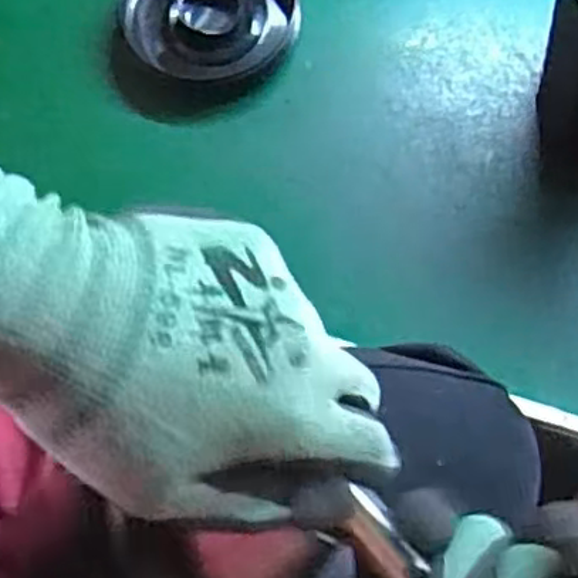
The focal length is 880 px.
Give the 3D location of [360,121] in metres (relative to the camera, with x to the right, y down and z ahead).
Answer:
(0.047, -0.112, 0.581)

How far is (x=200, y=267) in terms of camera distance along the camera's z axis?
0.880ft

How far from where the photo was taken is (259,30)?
2.051 feet

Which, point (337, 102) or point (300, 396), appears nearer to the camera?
point (300, 396)

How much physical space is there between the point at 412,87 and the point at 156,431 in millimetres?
396

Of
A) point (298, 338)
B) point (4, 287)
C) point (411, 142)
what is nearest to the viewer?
point (4, 287)

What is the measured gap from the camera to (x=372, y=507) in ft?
1.020

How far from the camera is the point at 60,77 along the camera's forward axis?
2.054 feet

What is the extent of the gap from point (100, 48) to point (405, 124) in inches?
8.97

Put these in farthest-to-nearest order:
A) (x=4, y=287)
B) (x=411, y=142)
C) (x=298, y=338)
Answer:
(x=411, y=142) > (x=298, y=338) > (x=4, y=287)

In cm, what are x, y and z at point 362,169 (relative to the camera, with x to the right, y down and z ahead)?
(4.9, -7.9, 58.2)

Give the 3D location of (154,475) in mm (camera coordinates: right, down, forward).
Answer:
(-39, 53, 257)

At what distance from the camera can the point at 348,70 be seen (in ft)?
1.945

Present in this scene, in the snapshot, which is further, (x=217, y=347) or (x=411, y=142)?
(x=411, y=142)

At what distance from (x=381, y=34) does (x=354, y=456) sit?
1.302 feet

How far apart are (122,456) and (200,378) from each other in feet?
0.102

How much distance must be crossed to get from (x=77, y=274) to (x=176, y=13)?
1.274 feet

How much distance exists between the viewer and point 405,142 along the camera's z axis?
57.8 centimetres

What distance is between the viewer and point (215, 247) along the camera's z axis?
0.273 meters

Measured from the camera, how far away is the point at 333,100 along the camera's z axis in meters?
0.588

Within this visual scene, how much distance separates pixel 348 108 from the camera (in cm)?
58.4

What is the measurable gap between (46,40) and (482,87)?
1.022 feet

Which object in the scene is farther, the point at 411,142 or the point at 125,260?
the point at 411,142
